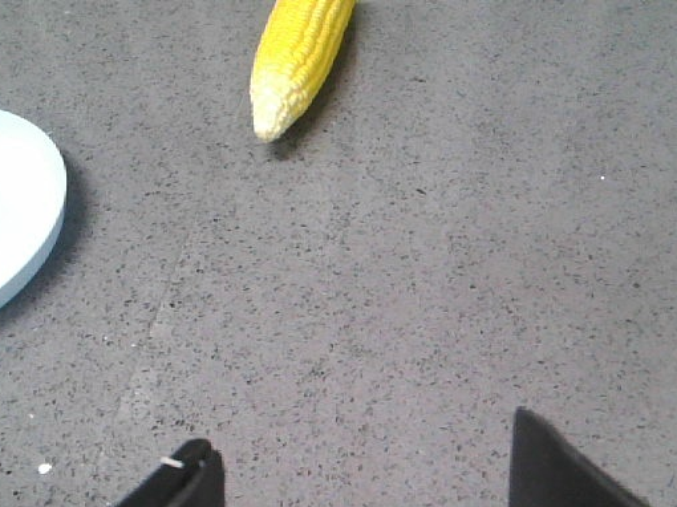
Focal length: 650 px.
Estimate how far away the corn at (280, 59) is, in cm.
38.1
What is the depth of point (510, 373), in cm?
29.9
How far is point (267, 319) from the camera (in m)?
0.318
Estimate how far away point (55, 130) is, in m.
0.406
